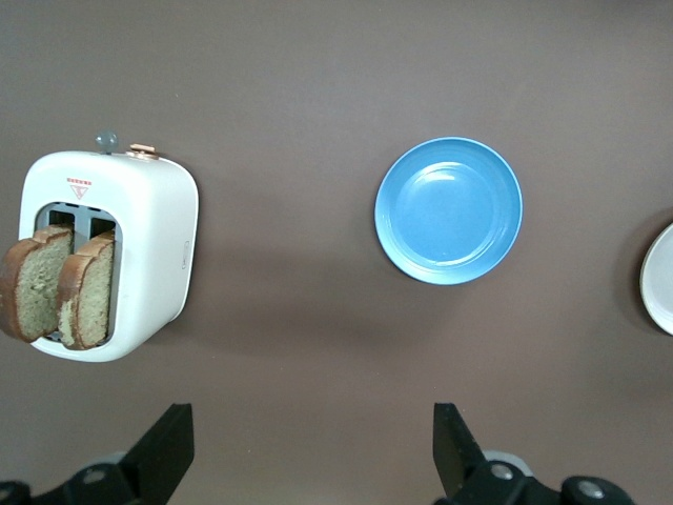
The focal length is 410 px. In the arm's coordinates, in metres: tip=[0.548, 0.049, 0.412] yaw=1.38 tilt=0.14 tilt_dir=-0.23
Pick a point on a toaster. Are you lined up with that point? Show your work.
Toaster: at (147, 254)
Where the gripper would land: (334, 233)
Offset right in the image ≈ -0.195 m
Offset up in the image ≈ 0.009 m, after correcting for the viewing angle (in raw pixels, the point is below the landing spot)
Image right, in the arm's axes = (cos(yaw), sin(yaw)) = (cos(1.38), sin(1.38)) = (0.190, 0.982)
Image up, in the arm's axes = (-sin(yaw), cos(yaw)) = (-0.982, 0.190)
Move = offset right * image right + offset up * image up = -0.195 * (0.190, 0.982) + 0.009 * (-0.982, 0.190) = (-0.046, -0.190) m
New position = tip + move = (0.548, 0.049) + (-0.046, -0.190) = (0.502, -0.141) m
Distance to move = sqrt((-0.046)^2 + (-0.190)^2) = 0.195 m
Lined up (within 0.02 m)? 0.195 >= 0.02, so no
